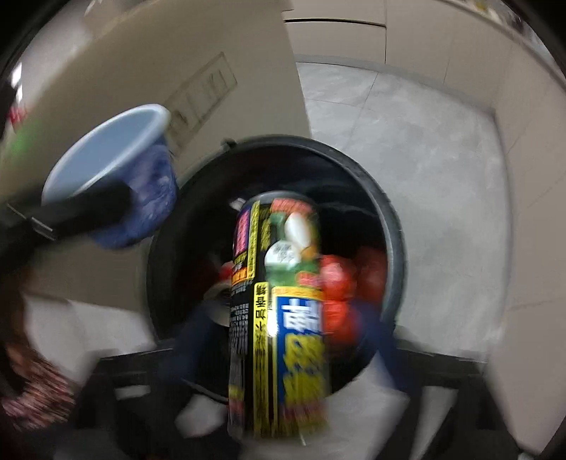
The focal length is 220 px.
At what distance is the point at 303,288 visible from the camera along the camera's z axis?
90mm

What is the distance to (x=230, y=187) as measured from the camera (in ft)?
0.844

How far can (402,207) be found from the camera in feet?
2.677

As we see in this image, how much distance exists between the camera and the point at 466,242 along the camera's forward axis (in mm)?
690

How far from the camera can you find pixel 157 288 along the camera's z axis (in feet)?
0.647

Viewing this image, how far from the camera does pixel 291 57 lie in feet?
1.423

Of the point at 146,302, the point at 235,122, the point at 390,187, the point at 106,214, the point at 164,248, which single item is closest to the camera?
the point at 106,214

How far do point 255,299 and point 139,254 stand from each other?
0.296 metres

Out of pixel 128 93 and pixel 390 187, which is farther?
pixel 390 187

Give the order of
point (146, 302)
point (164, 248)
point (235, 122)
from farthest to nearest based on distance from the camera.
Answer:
point (235, 122), point (164, 248), point (146, 302)

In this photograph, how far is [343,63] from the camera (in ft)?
4.143

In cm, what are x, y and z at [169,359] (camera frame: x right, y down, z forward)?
(-4.2, 4.7, 6.2)

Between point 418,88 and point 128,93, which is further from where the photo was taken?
point 418,88

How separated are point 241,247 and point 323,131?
1105 mm

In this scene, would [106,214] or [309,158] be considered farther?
[309,158]

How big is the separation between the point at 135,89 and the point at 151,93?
0.101 feet

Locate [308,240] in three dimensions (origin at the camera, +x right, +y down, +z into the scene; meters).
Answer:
(0.012, 0.005, 0.106)

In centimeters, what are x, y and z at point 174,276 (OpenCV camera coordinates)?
(-12.8, 5.3, 23.0)

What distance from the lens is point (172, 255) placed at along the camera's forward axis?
0.756 feet

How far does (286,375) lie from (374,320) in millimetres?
48

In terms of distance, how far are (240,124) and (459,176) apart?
1.031m

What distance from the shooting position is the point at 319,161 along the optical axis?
19.5cm
